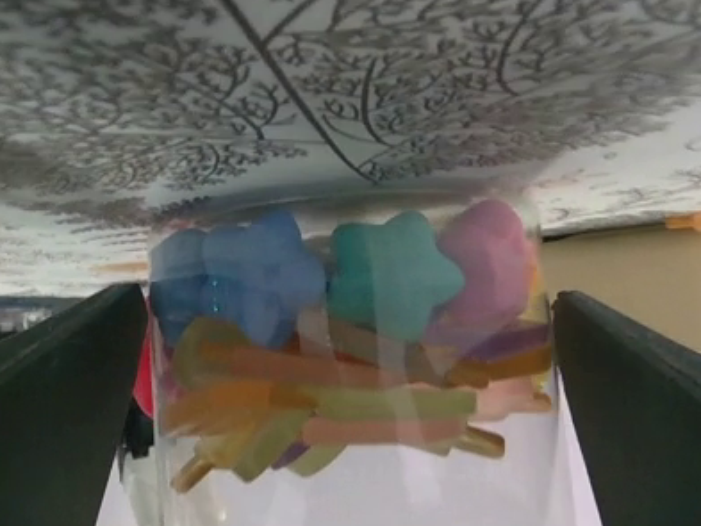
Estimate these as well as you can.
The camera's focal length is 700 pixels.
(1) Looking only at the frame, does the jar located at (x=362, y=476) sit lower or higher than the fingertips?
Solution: Lower.
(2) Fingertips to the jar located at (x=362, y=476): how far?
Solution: 1.5in.
